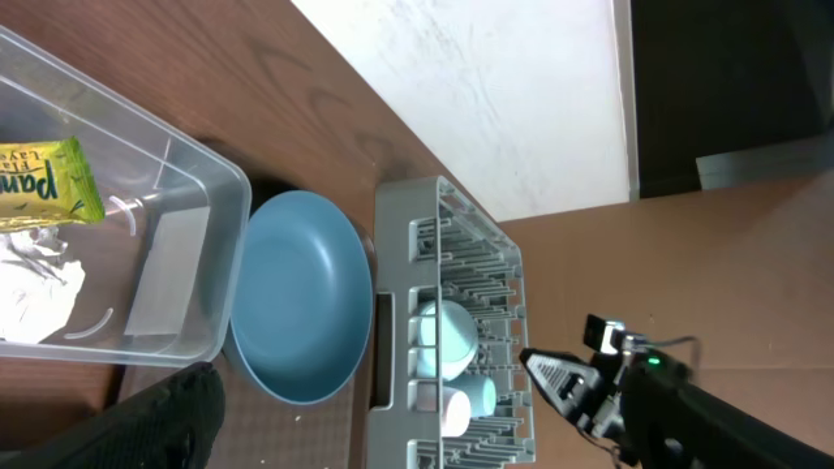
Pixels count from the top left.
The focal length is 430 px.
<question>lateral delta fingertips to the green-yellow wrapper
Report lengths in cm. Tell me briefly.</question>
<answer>It's 20 cm left.</answer>
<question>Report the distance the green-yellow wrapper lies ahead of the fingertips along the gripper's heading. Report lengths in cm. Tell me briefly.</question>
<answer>15 cm from the fingertips.</answer>
